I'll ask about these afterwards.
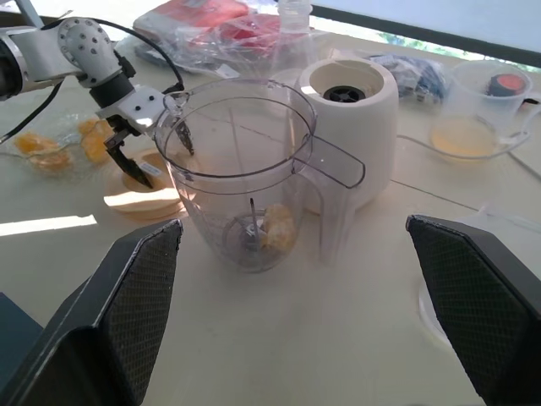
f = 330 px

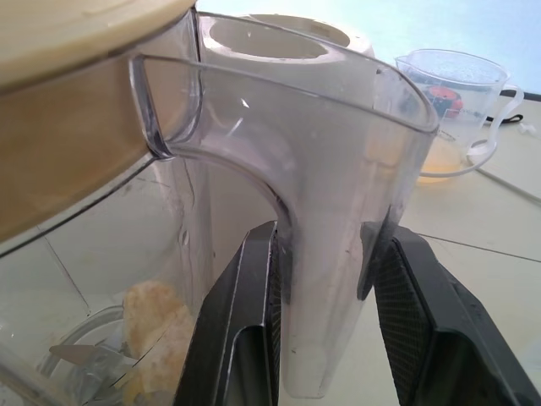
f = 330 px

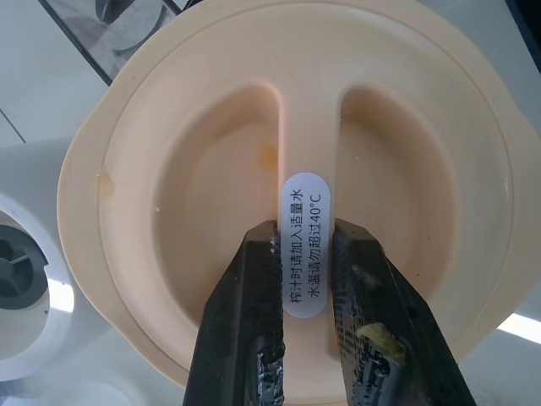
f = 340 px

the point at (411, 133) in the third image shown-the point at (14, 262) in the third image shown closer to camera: The point at (411, 133) in the third image shown
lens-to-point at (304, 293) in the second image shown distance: 3.5 inches
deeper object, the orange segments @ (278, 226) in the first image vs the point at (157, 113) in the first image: The point at (157, 113) in the first image
